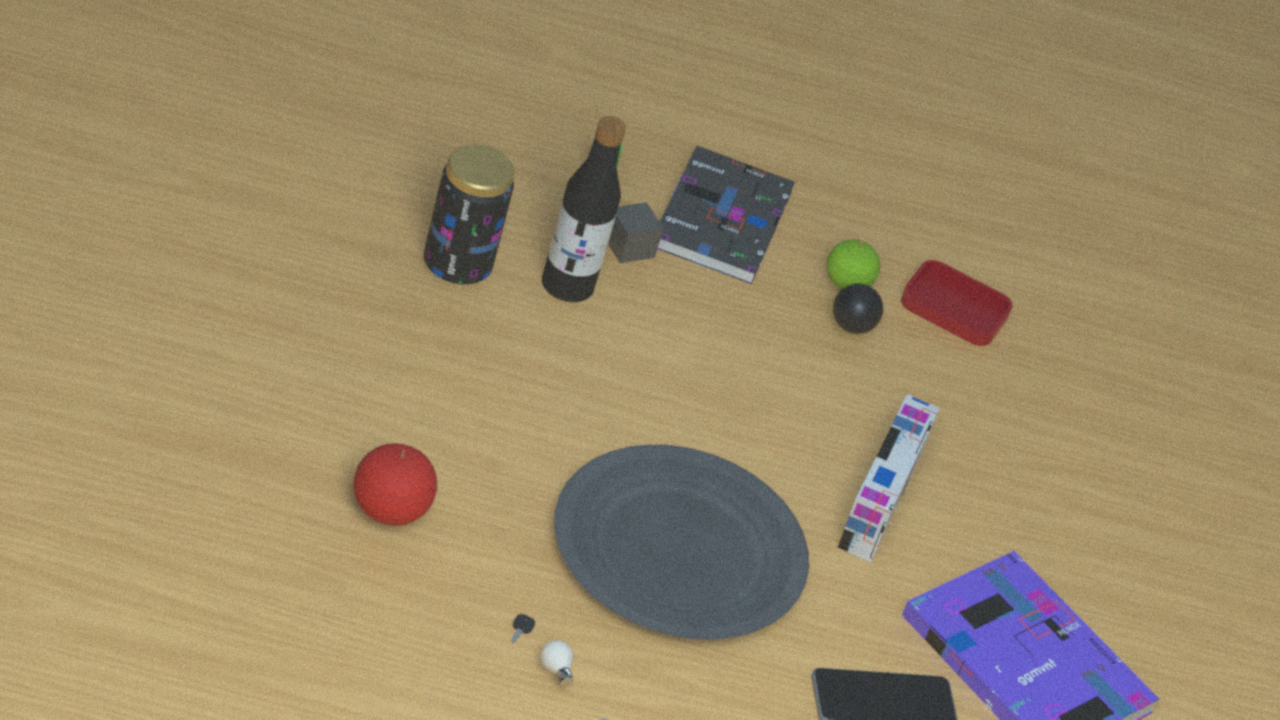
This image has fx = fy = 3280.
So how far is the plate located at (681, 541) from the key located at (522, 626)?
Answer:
approximately 0.22 metres
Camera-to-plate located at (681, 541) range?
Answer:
approximately 3.36 metres
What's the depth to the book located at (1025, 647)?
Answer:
approximately 3.34 metres
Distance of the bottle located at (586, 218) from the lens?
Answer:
approximately 3.51 metres
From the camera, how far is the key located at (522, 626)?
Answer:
approximately 3.23 metres
